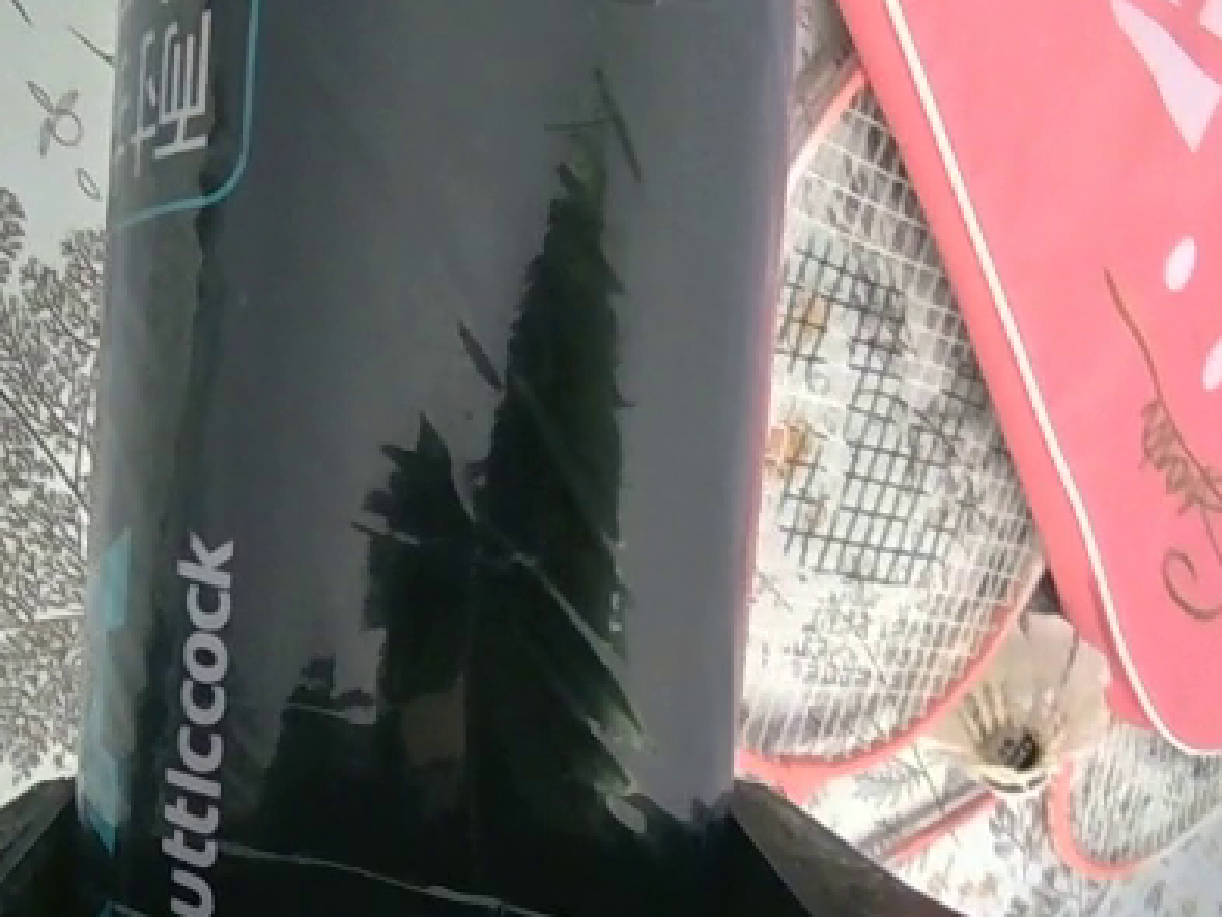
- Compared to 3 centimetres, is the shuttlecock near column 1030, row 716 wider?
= yep
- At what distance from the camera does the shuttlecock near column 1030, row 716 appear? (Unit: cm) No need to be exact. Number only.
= 49
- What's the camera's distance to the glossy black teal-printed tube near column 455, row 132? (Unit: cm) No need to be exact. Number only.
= 11
